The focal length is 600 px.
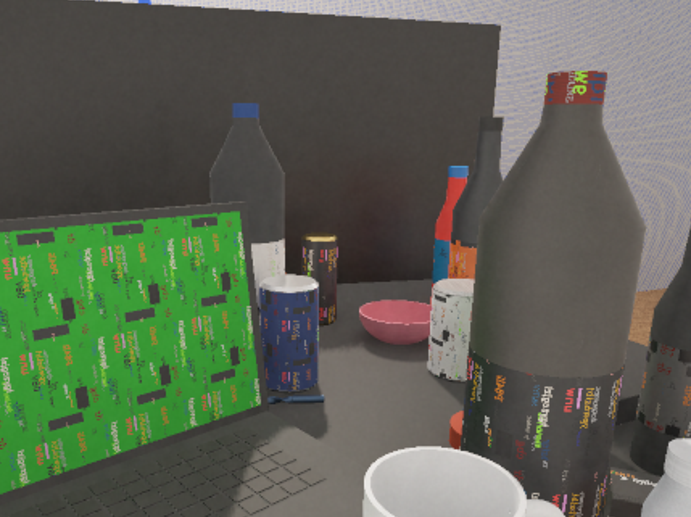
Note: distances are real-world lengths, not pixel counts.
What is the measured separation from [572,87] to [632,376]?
1.457 feet

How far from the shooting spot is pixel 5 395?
0.422 meters

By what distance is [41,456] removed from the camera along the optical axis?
1.435ft

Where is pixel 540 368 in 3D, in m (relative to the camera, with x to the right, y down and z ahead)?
(0.104, 0.059, 0.321)

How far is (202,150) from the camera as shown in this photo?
1030 mm

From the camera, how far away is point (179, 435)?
20.36 inches

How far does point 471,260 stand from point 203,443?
15.93 inches

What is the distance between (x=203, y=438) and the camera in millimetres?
524

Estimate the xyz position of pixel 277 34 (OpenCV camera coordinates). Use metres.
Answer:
(-0.115, -0.375, 1.029)

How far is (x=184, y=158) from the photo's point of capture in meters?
1.024

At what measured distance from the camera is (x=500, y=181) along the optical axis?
2.469ft

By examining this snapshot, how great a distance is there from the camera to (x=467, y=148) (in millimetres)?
1167

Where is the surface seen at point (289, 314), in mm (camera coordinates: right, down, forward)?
(-60, 60, 629)

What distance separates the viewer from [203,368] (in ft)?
1.750
